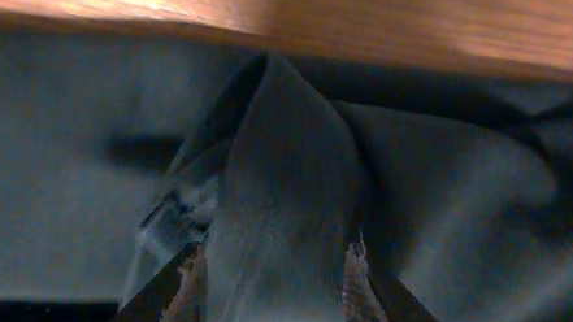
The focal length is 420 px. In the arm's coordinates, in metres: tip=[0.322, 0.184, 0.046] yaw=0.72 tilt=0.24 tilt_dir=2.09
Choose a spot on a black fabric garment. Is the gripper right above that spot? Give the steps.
Black fabric garment: at (509, 183)
Going straight down, the gripper lands at: (273, 242)
Offset right in the picture: about 0.082 m
Offset up in the picture: about 0.005 m
Picture right, in the arm's axes = (cos(yaw), sin(yaw)) = (cos(0.72), sin(0.72)) = (0.752, 0.659)
Picture up, in the arm's axes = (-sin(yaw), cos(yaw)) = (-0.659, 0.752)
Move = offset right * picture right + offset up * picture up = 0.082 * (0.752, 0.659) + 0.005 * (-0.659, 0.752) = (0.058, 0.058) m
New position = tip + move = (0.322, 0.184) + (0.058, 0.058) = (0.380, 0.242) m
Length of the move = sqrt(0.058^2 + 0.058^2) = 0.082 m
Lined up (within 0.02 m)? 0.082 >= 0.02, so no
